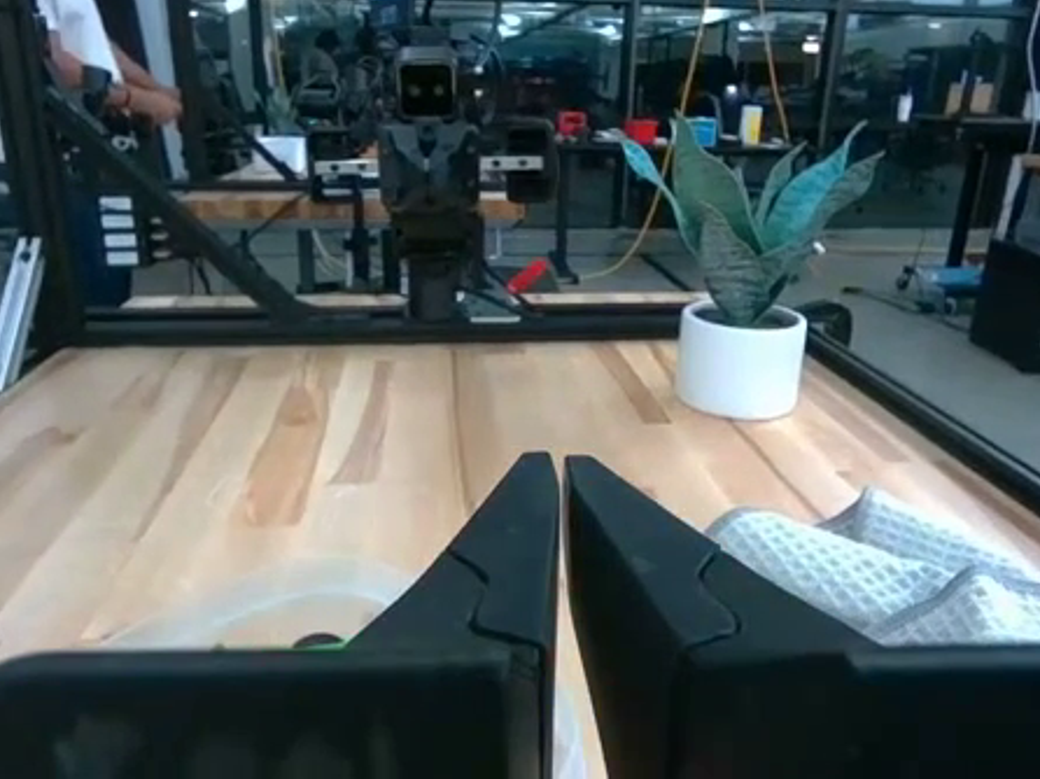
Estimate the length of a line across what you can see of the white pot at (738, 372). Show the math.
True size ~ 9.4 cm
Edge pixels: (680, 357), (801, 365)
Size in pixels = sqrt((801 - 680)**2 + (365 - 357)**2) = 121 px
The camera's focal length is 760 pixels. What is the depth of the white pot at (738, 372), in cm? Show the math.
Distance from the camera = focal length * true size / size in pixels = 760 * 9.4 / 121 = 59.0 cm
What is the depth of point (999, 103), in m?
3.797
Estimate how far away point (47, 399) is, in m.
0.611
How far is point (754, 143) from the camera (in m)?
4.788
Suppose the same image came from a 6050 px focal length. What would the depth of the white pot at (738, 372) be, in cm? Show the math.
Distance from the camera = focal length * true size / size in pixels = 6050 * 9.4 / 121 = 470.0 cm
